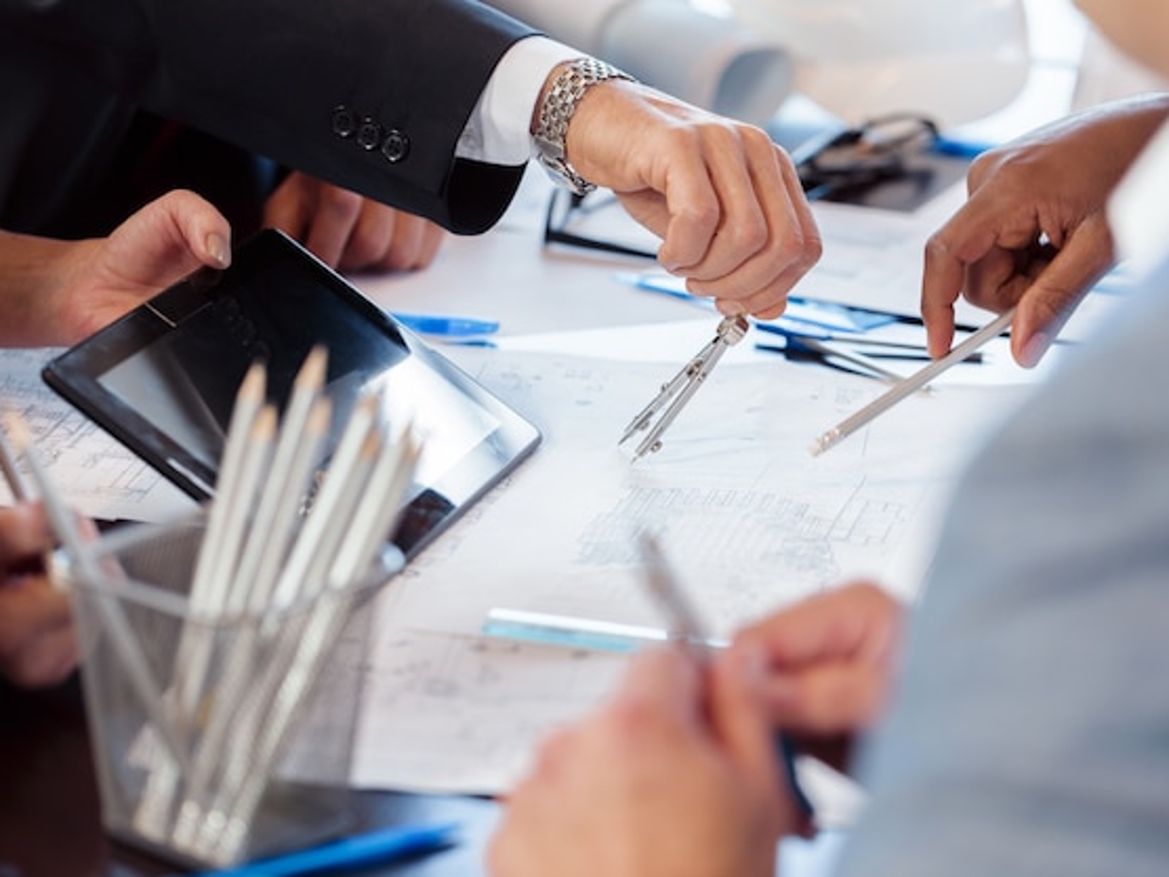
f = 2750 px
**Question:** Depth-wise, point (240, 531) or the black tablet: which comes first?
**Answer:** point (240, 531)

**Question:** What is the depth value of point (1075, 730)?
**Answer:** 0.743m

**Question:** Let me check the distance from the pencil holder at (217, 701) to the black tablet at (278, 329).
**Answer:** 0.345m

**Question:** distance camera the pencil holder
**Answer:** 0.900m

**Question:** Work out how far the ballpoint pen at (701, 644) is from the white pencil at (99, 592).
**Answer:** 0.206m

